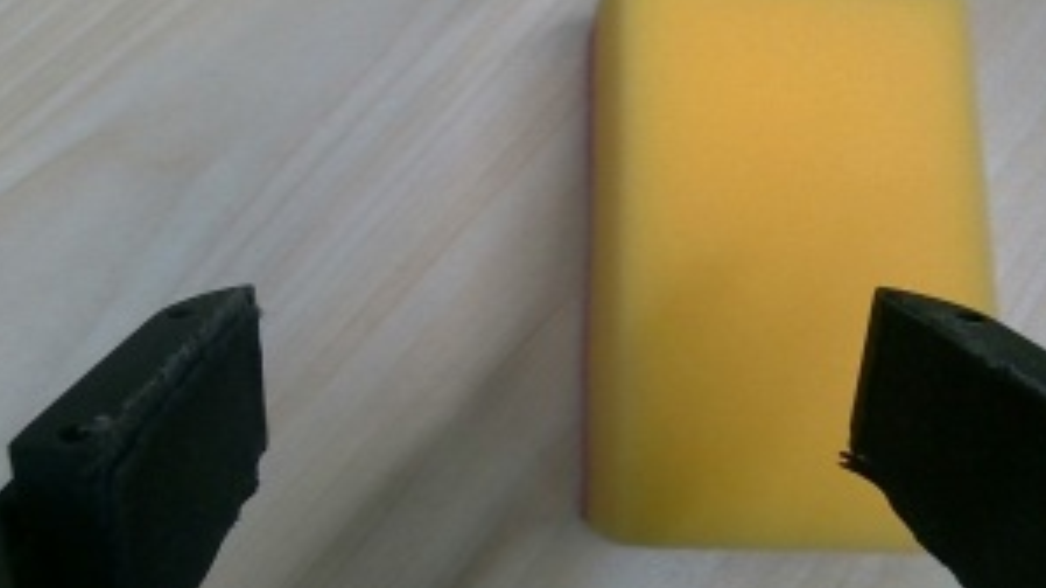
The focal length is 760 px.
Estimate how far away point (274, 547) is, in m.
0.14
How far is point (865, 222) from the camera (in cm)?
14.1
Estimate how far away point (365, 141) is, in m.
0.16
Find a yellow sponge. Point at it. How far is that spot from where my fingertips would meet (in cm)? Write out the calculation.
Where the fingertips would meet: pixel (558, 327), depth ≈ 11.4 cm
Yellow sponge: pixel (788, 197), depth ≈ 14.1 cm
Ahead = object depth - fingertip depth = 14.1 - 11.4 = 2.7 cm
Right of the fingertips ≈ 4.5 cm
Down from the fingertips ≈ -2.2 cm
Straight-line distance = √(ahead² + right² + down²) = √(2.7² + 4.5² + (-2.2)²) = 5.7 cm
